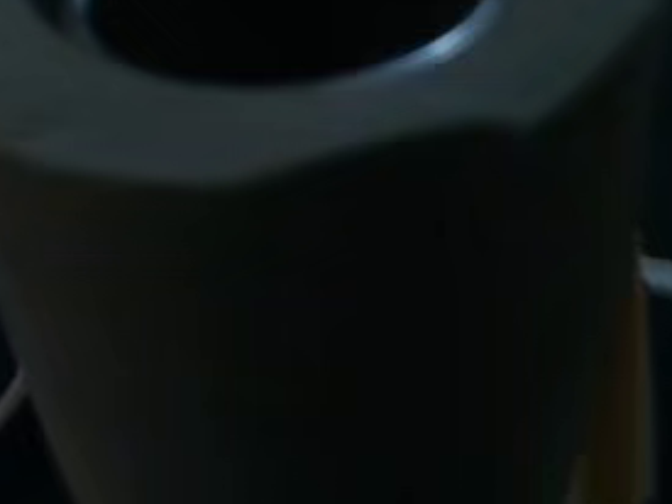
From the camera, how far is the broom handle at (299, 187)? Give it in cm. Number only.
4.6
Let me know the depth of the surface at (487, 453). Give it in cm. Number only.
5.9
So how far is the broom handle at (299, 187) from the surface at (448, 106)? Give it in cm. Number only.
0.8
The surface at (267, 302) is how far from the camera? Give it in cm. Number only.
4.9
